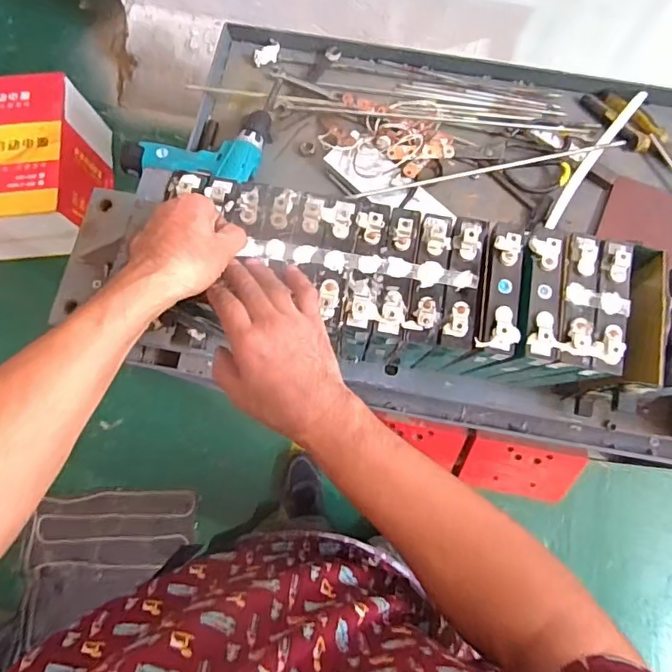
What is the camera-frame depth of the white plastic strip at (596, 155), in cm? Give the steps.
Opposite edges: (641, 91), (545, 228)
Physical size across the view ≈ 27.2 cm
Size in pixels = √((641 - 545)² + (228 - 91)²) = 167 px
Focal length ≈ 520 px
Distance = focal length × physical size / size in pixels = 520 × 27.2 / 167 = 84.7 cm
